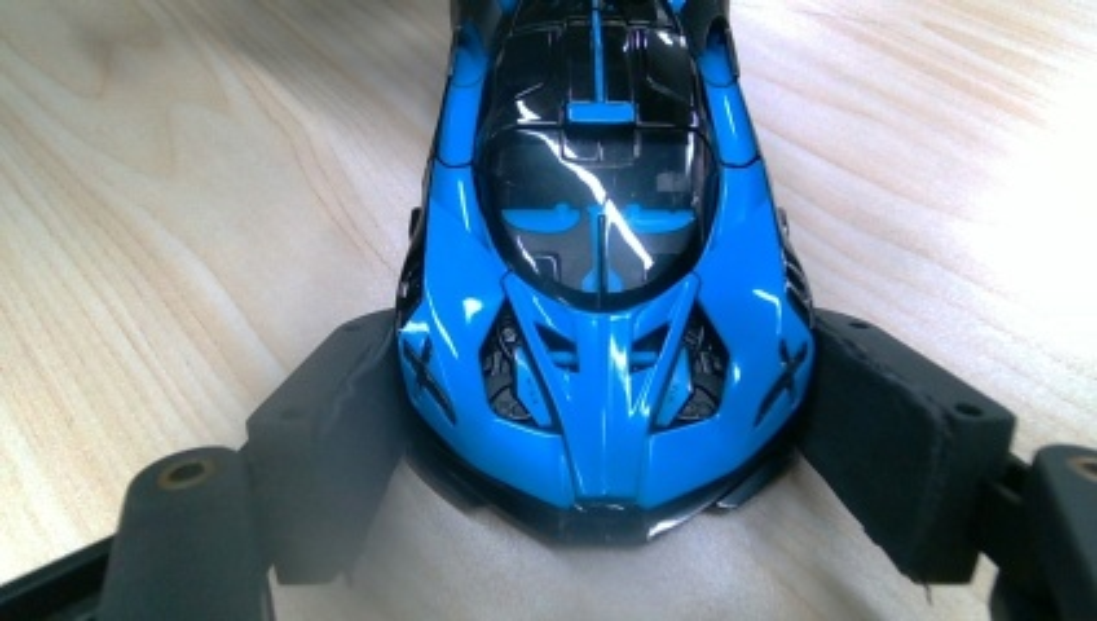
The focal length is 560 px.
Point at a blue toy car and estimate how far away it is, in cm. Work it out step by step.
Pixel: (606, 350)
Opposite edges: (404, 270), (800, 270)
Size in the image = 800 - 404 = 396 px
Actual size: about 5.8 cm
Depth = focal length * actual size / size in the image = 560 * 5.8 / 396 = 8.2 cm
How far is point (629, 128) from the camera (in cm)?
8.5
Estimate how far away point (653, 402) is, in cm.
7.4
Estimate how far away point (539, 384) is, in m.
0.08
